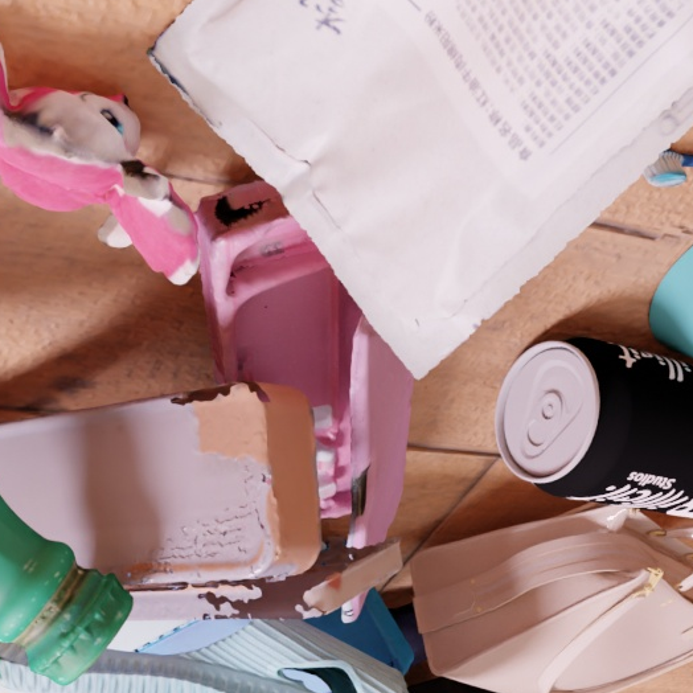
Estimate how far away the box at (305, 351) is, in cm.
53.6
